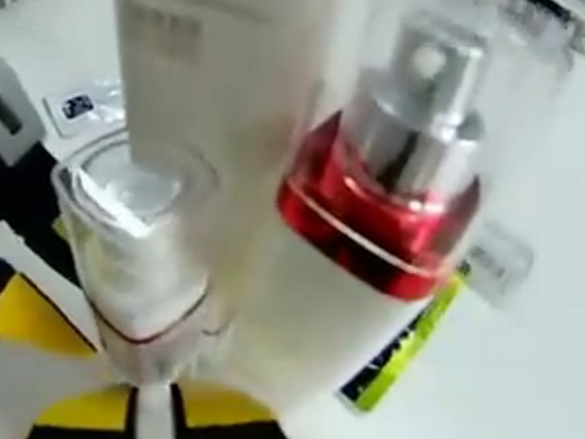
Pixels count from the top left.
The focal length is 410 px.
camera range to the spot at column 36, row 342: 10.3 cm.
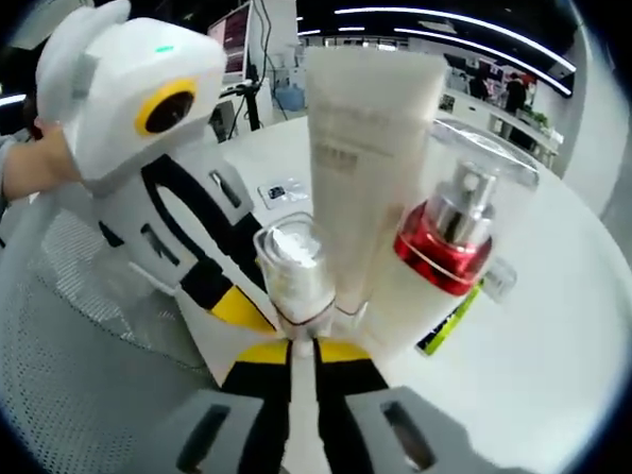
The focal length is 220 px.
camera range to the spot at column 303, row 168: 36.0 cm.
